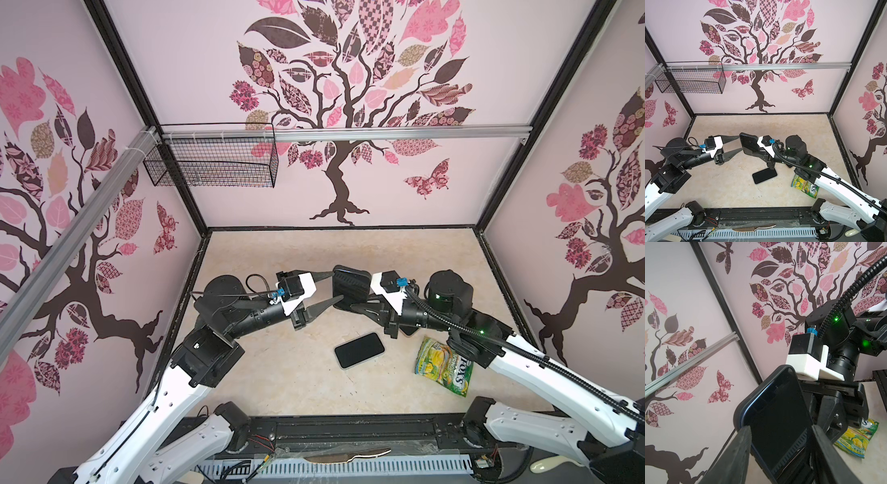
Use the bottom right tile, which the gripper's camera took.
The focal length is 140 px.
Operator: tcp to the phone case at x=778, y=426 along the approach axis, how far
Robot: 24 mm
